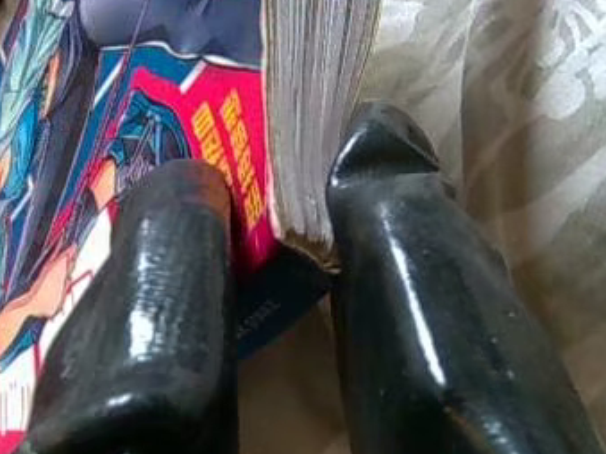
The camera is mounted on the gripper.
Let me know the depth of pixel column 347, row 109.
0.090 metres.

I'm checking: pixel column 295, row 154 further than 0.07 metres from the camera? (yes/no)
Yes.

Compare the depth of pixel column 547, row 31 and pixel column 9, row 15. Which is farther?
Pixel column 9, row 15.

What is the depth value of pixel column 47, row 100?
0.205 metres.

